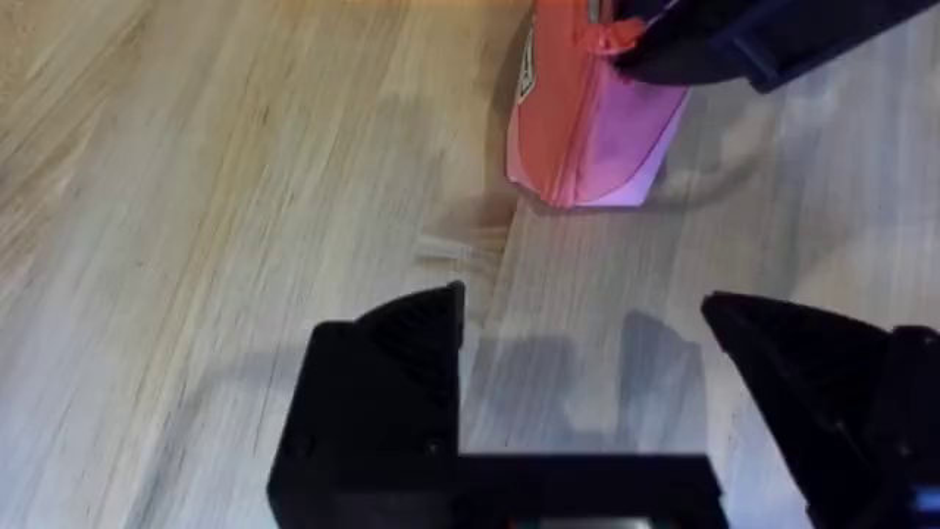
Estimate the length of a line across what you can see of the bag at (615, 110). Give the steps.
Physical size ≈ 8.1 cm
Edges: (517, 91), (677, 122)
Apparent size = √((677 − 517)² + (122 − 91)²) = 163 px
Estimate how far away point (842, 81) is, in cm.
32.5
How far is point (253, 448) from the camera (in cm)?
25.8
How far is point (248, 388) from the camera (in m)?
0.263
